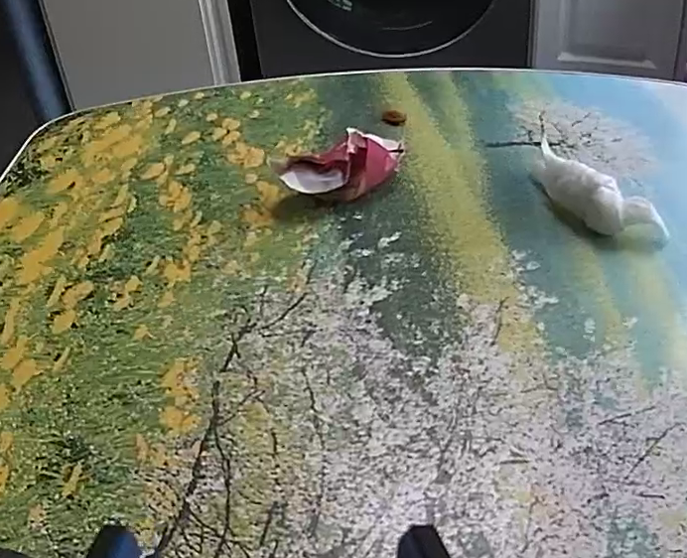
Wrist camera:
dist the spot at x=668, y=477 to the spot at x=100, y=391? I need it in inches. The Euclidean distance from the spot at x=668, y=477 to the spot at x=100, y=391 measures 9 in.
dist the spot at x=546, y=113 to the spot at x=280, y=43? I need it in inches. The Euclidean distance from the spot at x=546, y=113 to the spot at x=280, y=43 measures 37 in.
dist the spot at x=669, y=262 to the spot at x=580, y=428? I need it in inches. The Euclidean distance from the spot at x=669, y=262 to the spot at x=580, y=428 measures 5 in.
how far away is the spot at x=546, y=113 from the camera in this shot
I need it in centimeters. The range from the camera to the spot at x=546, y=113 is 40 cm.
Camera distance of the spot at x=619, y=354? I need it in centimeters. In camera coordinates, the spot at x=619, y=354 has a depth of 23 cm.
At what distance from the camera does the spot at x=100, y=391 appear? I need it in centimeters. Relative to the camera, the spot at x=100, y=391 sits at a depth of 23 cm.
